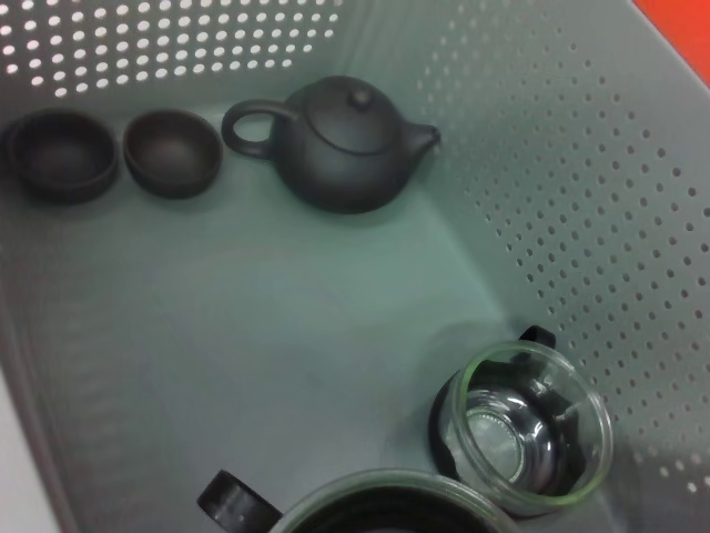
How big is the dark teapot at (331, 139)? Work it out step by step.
Actual size ≈ 8.2 cm
Endpoints: (276, 102), (404, 187)
Size in the image = √((404 - 276)² + (187 - 102)²) = 154 px
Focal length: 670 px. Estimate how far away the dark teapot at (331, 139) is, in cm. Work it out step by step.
Depth = focal length × actual size / size in the image = 670 × 8.2 / 154 = 35.7 cm
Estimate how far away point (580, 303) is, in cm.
33.4
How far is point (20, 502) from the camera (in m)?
0.125
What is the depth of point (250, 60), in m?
0.356
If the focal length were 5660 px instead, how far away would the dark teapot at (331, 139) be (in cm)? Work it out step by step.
Depth = focal length × actual size / size in the image = 5660 × 8.2 / 154 = 301.4 cm
